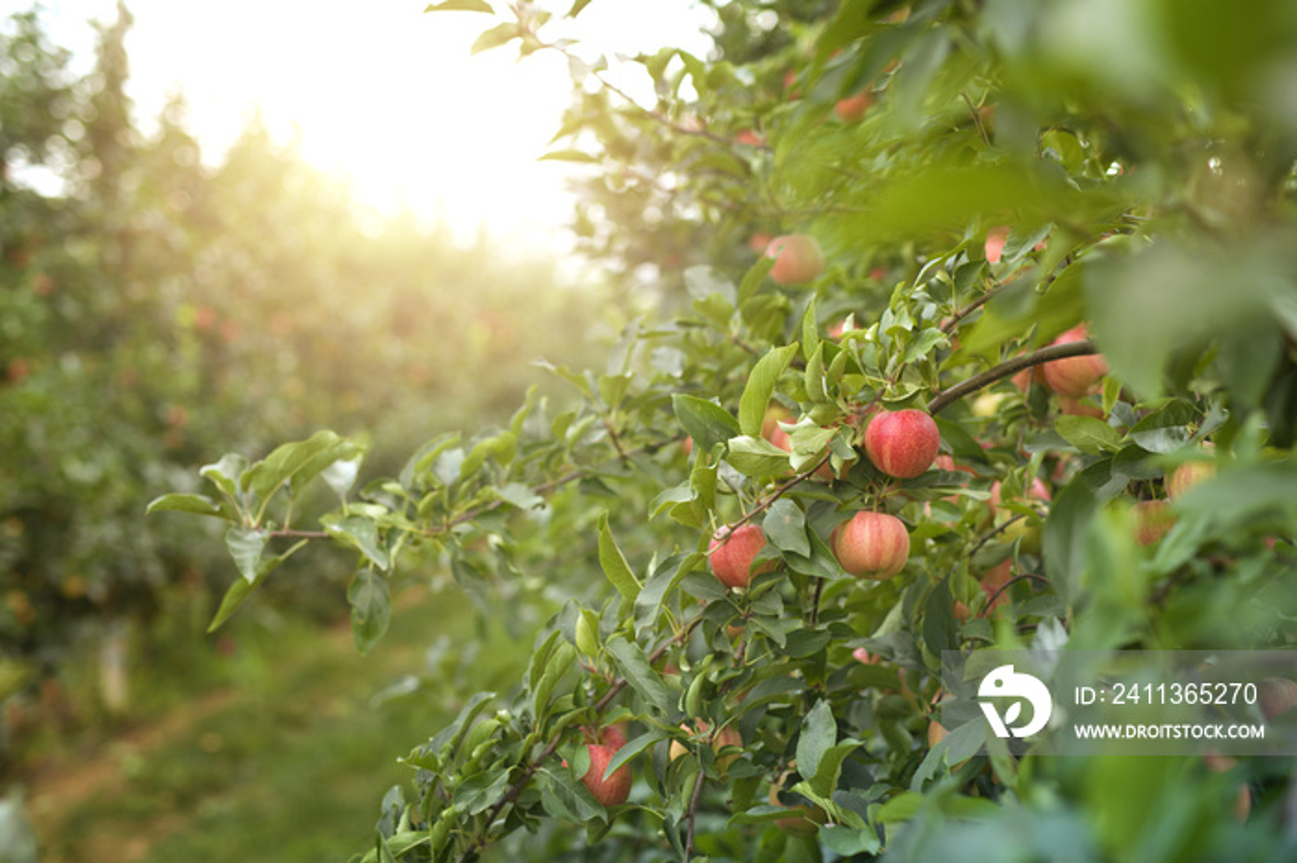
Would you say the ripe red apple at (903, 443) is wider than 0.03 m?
Yep.

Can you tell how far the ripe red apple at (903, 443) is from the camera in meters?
0.91 m.

